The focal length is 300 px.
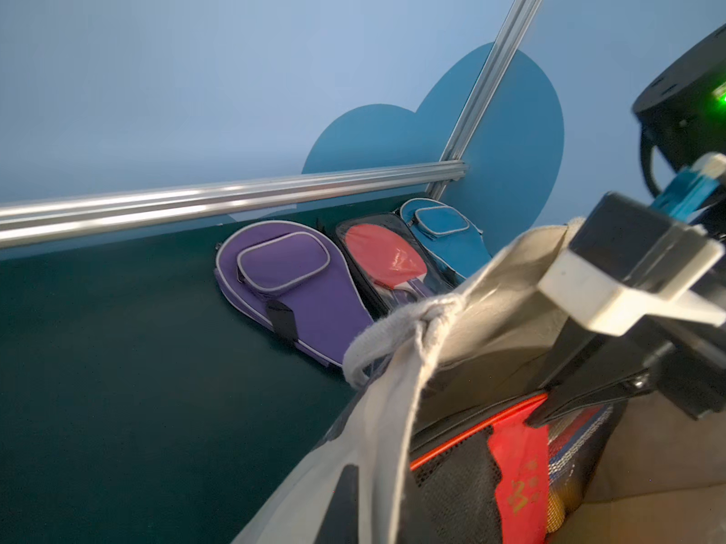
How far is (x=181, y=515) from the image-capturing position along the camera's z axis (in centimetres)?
26.0

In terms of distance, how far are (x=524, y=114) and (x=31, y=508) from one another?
33.55 inches

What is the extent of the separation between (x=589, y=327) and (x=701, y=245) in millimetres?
48

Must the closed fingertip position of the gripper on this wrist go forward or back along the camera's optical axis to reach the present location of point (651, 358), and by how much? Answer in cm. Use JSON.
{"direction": "forward", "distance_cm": 6.3}

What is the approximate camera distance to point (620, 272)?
0.380ft

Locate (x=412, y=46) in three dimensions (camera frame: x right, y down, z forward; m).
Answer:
(0.084, -0.351, 0.526)

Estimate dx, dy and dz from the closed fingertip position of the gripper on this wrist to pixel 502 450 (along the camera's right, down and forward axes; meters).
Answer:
(0.083, 0.049, 0.089)

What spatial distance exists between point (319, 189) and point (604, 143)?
518mm

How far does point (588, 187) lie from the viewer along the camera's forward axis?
57.6 centimetres

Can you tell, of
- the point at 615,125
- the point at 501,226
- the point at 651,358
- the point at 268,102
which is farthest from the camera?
the point at 501,226

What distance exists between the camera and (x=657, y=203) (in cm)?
12.8

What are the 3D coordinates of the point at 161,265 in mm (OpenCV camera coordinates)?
(-262, -7, 410)

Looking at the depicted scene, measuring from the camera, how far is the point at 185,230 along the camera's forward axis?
45.3 centimetres

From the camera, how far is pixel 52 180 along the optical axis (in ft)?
1.21

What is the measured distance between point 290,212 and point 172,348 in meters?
0.28

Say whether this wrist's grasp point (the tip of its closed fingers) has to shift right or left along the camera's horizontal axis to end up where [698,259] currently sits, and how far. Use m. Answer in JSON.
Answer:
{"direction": "right", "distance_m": 0.126}

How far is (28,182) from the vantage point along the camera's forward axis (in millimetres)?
356

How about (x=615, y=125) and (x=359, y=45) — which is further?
(x=615, y=125)

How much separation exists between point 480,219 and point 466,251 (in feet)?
0.56

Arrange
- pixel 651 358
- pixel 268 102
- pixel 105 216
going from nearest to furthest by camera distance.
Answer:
1. pixel 651 358
2. pixel 105 216
3. pixel 268 102

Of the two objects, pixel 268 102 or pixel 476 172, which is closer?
pixel 268 102

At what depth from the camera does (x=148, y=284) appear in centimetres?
38.8

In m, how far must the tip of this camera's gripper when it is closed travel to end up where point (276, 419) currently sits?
0.28

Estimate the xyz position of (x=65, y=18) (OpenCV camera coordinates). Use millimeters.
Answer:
(-269, -215, 300)

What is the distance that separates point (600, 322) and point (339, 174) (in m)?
0.50

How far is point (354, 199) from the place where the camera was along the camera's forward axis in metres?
0.63

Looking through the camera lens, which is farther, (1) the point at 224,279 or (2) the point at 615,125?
(2) the point at 615,125
